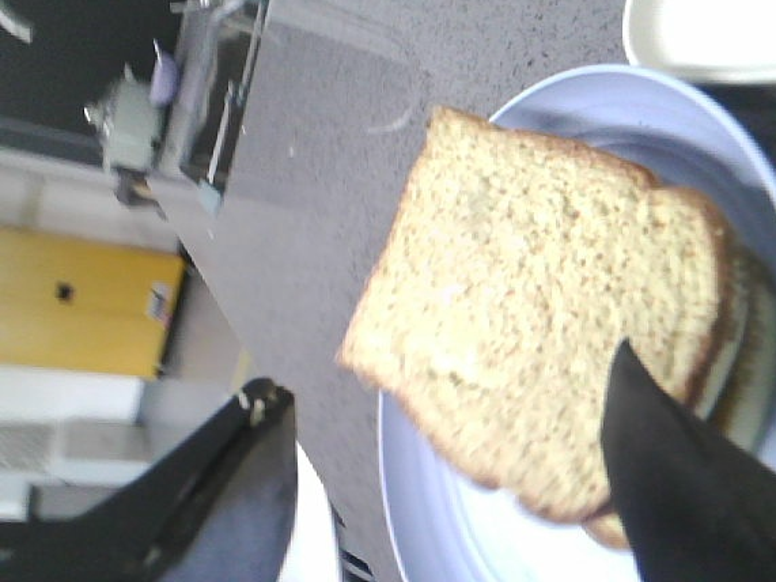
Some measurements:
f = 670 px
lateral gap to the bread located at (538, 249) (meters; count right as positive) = +0.03
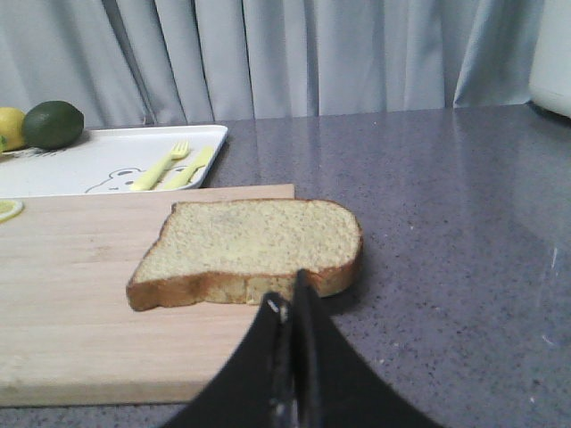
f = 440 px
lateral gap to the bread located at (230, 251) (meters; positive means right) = -0.04
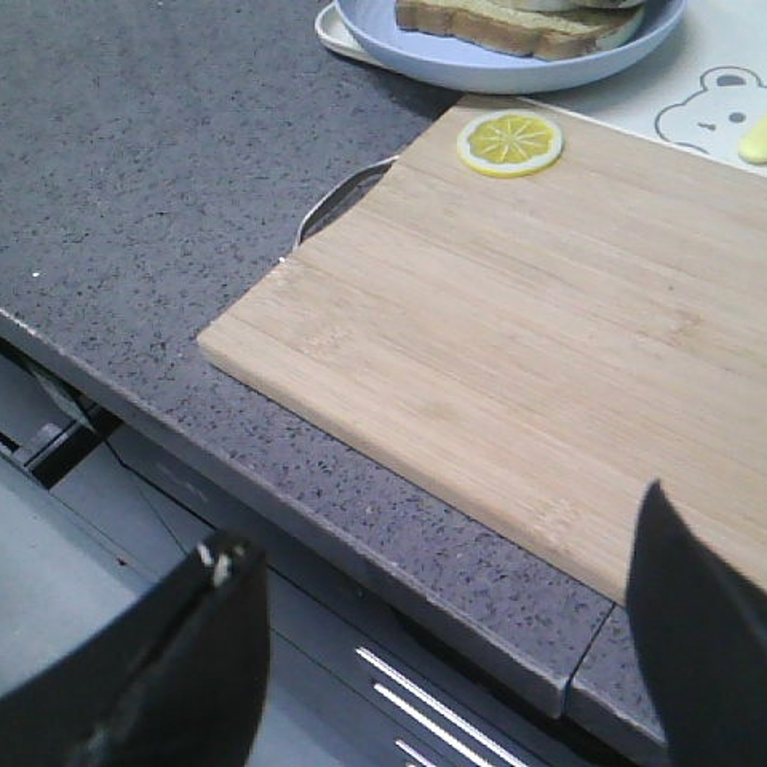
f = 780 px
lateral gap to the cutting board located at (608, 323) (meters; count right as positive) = +0.08
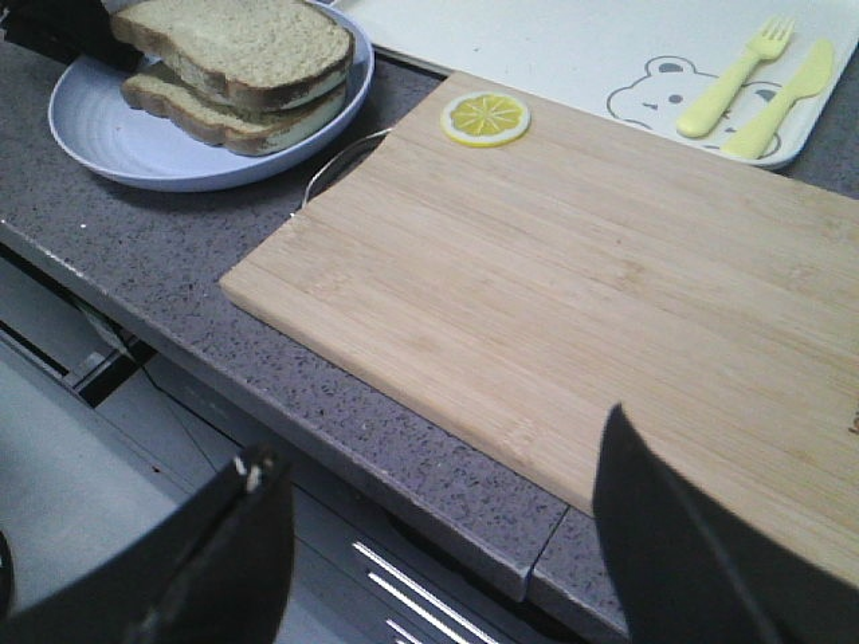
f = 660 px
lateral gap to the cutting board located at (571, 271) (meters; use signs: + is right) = +0.07
